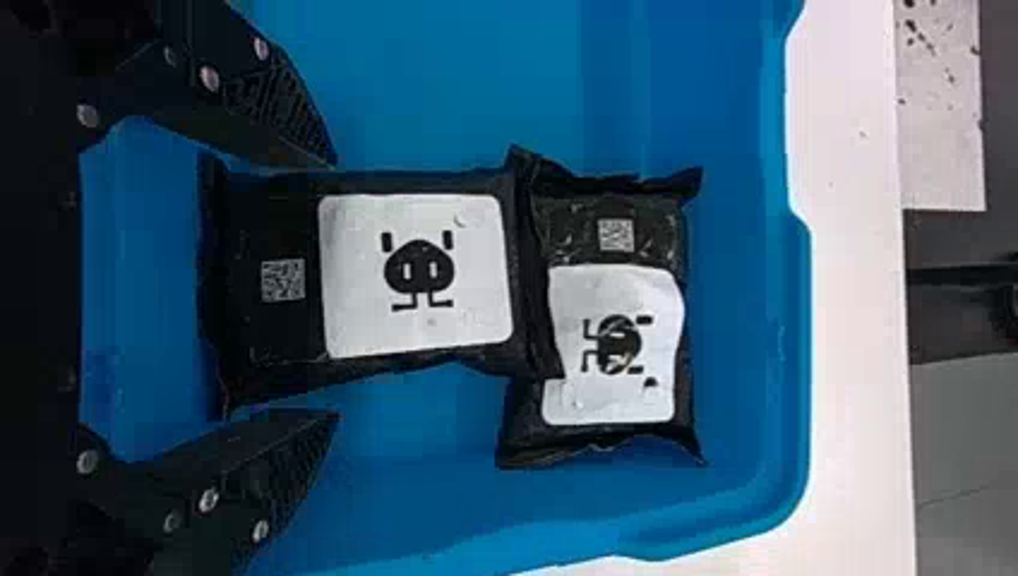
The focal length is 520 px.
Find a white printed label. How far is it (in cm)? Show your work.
Position in the image: (654, 402)
Endpoints: (609, 424), (617, 265)
Span in pixels = sqrt((617 - 609)^2 + (424 - 265)^2) = 159 px
True span: about 6.6 cm
Depth = focal length * true span / span in pixels = 520 * 6.6 / 159 = 21.6 cm
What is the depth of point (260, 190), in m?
0.19
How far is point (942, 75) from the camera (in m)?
1.55
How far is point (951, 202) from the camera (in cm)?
156.2
